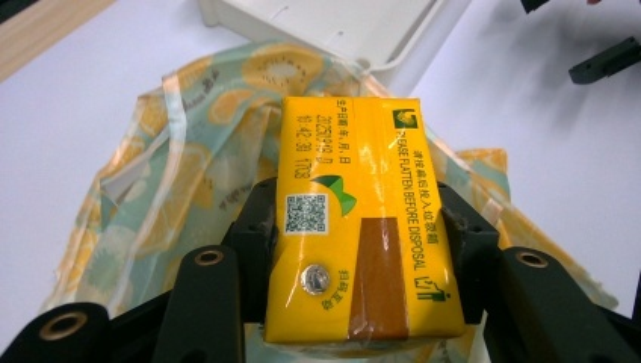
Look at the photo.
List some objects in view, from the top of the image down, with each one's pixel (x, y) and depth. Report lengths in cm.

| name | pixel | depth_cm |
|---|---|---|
| white plastic tray | [380, 35] | 31.6 |
| patterned plastic bag | [194, 147] | 14.8 |
| black plastic part | [472, 239] | 8.5 |
| black plastic part | [537, 312] | 6.3 |
| black plastic part | [201, 322] | 6.1 |
| black plastic part | [76, 331] | 6.1 |

